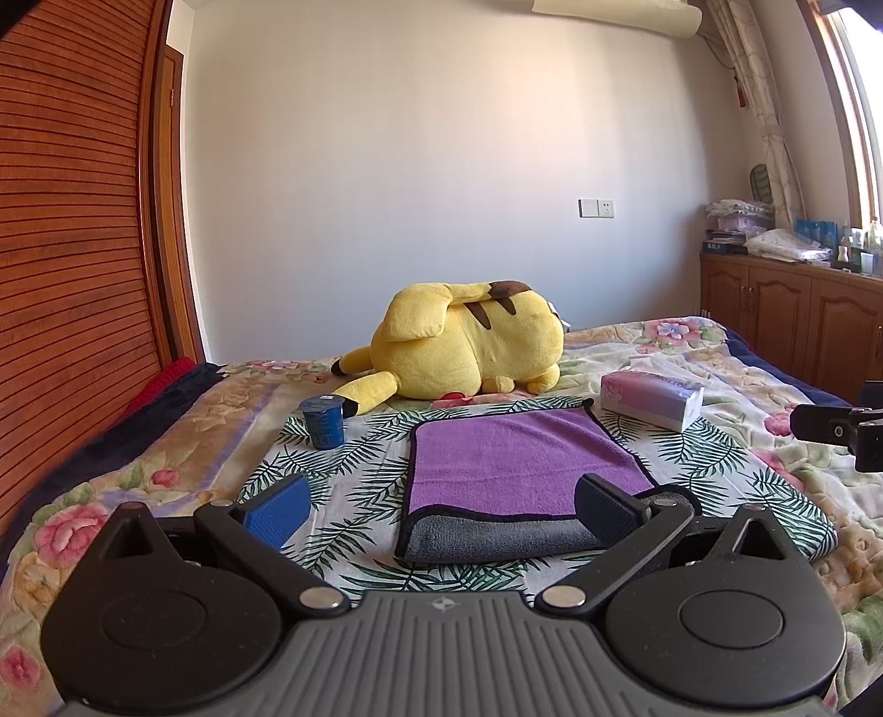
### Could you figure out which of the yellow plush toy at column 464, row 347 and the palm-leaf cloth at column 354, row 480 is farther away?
The yellow plush toy

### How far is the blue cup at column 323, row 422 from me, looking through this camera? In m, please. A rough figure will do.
0.56 meters

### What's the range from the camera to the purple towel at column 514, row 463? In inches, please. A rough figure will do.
19 inches

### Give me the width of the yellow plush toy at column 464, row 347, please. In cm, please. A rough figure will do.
21 centimeters

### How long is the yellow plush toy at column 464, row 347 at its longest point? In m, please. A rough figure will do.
0.47 meters

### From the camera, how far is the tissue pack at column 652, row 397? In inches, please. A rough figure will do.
22 inches

